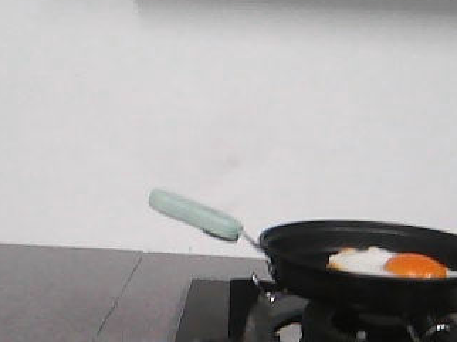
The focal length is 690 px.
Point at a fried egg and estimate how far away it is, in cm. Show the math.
Position in the image: (373, 261)
Edges: (328, 259), (441, 265)
Apparent span = √((441 - 328)² + (265 - 259)²) = 113 px
Real span ≈ 7.7 cm
Distance from the camera = focal length · real span / apparent span = 690 · 7.7 / 113 = 47.0 cm
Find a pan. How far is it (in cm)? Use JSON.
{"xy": [356, 291], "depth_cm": 40.1}
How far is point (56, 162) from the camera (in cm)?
74.3
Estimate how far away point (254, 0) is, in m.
0.695
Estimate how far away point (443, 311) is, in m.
0.403
